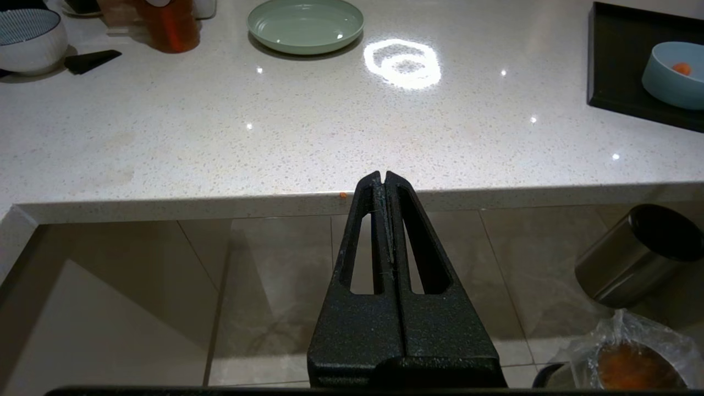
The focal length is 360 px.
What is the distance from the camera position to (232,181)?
402mm

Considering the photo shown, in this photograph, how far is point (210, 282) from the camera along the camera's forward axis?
1039mm

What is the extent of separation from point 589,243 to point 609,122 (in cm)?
111.5

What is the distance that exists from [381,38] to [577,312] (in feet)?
3.78

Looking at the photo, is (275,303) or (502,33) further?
(275,303)

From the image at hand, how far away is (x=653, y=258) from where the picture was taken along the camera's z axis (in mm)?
1034

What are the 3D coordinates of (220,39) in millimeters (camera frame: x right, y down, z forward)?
(-223, -278, 611)

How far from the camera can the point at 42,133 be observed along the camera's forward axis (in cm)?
44.6

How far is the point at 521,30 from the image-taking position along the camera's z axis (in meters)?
0.67

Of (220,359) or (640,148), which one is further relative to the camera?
(220,359)

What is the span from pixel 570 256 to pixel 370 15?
47.05 inches

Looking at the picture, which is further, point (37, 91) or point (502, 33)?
point (502, 33)

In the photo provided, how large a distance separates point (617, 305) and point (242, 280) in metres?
1.30

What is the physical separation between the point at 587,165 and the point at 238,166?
0.42 meters

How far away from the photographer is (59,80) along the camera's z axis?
52.0 cm

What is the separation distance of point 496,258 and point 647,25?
2.863 feet

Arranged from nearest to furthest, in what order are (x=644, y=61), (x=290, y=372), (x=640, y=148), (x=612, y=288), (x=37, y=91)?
(x=640, y=148) < (x=37, y=91) < (x=644, y=61) < (x=290, y=372) < (x=612, y=288)

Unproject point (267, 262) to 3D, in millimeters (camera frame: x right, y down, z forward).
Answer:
(-308, 218, 1318)

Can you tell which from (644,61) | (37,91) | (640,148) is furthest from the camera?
(644,61)

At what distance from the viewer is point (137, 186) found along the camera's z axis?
1.293 feet

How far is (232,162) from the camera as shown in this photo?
0.42 meters

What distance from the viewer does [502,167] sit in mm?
433

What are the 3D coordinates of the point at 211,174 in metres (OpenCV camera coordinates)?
(-0.159, -0.032, 0.408)
